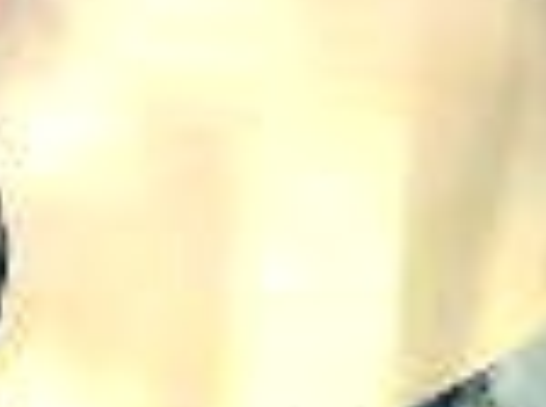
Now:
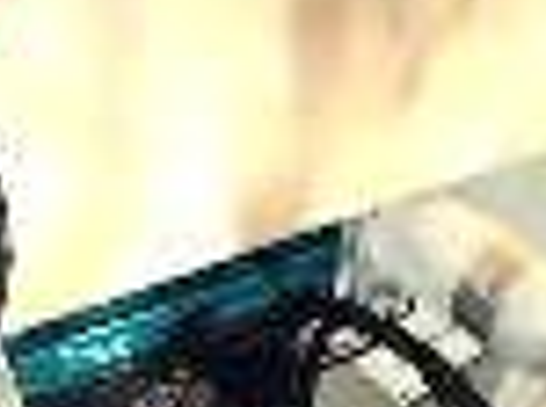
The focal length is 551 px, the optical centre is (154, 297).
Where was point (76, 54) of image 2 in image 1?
[210, 125]
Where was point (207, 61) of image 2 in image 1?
[399, 149]
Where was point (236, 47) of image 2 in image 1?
[435, 127]
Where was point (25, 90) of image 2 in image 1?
[112, 191]
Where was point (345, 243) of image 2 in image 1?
[474, 381]
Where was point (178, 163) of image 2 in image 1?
[338, 311]
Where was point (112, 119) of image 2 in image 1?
[256, 245]
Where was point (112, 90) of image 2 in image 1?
[262, 194]
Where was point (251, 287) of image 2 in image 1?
out of view
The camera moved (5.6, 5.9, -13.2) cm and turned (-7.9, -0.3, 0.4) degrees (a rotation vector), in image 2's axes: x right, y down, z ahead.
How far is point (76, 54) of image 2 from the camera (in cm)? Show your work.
Same point in image 1: (210, 125)
Lens distortion: too large to triangulate
Estimated depth ≈ 26.8 cm
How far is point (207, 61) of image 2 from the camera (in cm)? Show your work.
Same point in image 1: (399, 149)
Lens distortion: too large to triangulate
Estimated depth ≈ 30.2 cm
